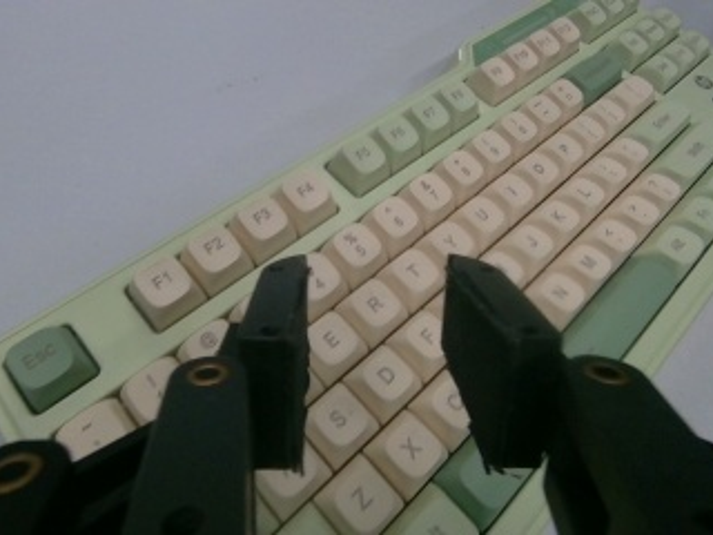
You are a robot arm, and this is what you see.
Distance of the letter keys at <377, 335> from the lens? No need to be exact. Tell me briefly. Answer: Looks like 6 in.
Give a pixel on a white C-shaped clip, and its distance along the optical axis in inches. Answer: There isn't a white C-shaped clip in this view.
The spot at pixel <687, 348> is how far from the camera? No need to be exact. Answer in a sentence. Answer: It's about 8 in away.
